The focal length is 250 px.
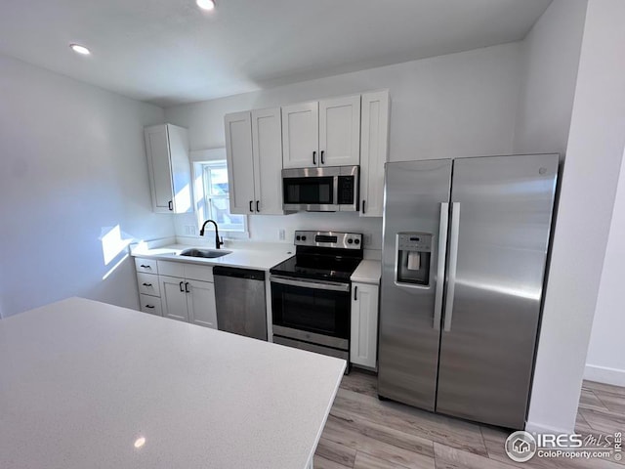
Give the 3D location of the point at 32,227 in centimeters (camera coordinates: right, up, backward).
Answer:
(-247, 6, -222)

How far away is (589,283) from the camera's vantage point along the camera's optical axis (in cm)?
142

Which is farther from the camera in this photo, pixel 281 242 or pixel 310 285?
pixel 281 242

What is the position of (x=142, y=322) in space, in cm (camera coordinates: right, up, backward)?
(-83, -43, -122)

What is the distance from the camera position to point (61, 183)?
2383mm

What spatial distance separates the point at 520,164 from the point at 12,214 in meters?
3.76

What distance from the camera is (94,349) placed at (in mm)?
1022

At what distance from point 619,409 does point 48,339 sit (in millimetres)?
3547

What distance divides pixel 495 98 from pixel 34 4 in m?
3.21

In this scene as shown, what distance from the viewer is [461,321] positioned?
64.4 inches

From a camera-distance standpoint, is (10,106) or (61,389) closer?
(61,389)

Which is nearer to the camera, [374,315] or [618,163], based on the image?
[618,163]

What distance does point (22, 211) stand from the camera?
2164 mm

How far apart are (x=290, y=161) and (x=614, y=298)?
2917 mm

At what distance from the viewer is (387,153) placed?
7.09 feet

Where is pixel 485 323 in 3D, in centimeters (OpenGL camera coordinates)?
(110, -57, -159)

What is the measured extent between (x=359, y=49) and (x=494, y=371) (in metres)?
2.53

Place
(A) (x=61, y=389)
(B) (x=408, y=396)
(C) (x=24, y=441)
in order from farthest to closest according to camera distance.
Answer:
(B) (x=408, y=396) → (A) (x=61, y=389) → (C) (x=24, y=441)

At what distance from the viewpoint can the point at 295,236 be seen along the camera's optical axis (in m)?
2.75

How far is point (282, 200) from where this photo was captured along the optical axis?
2.46 metres

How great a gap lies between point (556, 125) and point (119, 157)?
3897 millimetres

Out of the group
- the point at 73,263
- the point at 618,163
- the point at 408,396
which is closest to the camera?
the point at 618,163

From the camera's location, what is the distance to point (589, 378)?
2.11 metres
